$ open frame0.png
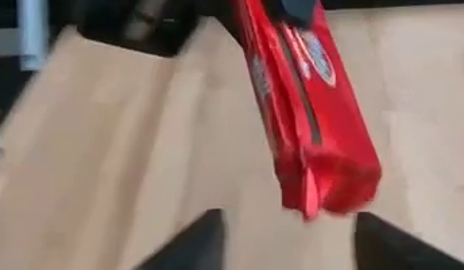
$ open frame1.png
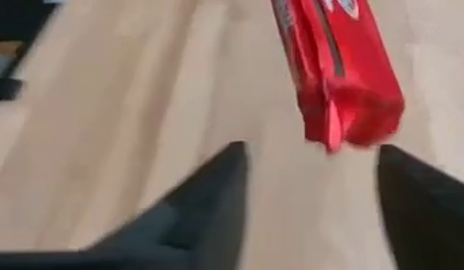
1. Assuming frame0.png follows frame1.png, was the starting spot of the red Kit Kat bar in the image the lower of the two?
No.
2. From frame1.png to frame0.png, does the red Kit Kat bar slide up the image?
No.
